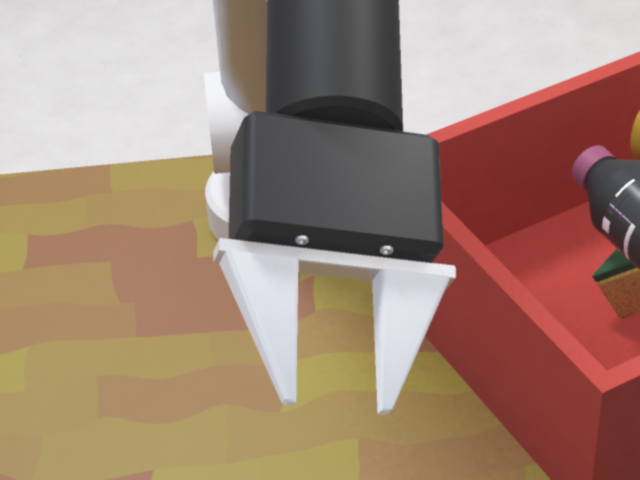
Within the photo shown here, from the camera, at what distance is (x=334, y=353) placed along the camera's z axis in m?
1.119

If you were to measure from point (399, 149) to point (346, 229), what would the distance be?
0.045m

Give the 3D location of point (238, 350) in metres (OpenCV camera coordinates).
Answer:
(-0.058, 0.079, 1.125)

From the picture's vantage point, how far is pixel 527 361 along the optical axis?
0.995m

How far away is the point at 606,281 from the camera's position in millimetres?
1098

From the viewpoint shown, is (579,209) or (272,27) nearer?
(272,27)

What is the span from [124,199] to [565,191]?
13.60 inches

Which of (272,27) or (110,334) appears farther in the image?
(110,334)

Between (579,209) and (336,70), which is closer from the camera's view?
(336,70)

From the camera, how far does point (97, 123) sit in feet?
7.841

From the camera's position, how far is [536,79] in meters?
2.430

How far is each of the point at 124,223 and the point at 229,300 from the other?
124 mm

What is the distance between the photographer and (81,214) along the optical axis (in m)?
1.241

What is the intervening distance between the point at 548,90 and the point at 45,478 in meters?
0.446

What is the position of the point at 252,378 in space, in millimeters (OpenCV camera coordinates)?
(-47, 97, 1104)

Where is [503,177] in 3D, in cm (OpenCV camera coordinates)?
(13.4, -4.6, 115.7)

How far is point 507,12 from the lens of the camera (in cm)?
256.8

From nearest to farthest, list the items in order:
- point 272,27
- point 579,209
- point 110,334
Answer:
point 272,27, point 110,334, point 579,209

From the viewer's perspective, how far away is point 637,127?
1094 millimetres

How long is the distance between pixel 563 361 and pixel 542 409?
0.061 meters

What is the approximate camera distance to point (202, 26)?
257.2cm

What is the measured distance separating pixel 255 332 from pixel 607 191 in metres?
0.496

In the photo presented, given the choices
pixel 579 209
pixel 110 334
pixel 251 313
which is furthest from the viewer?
pixel 579 209
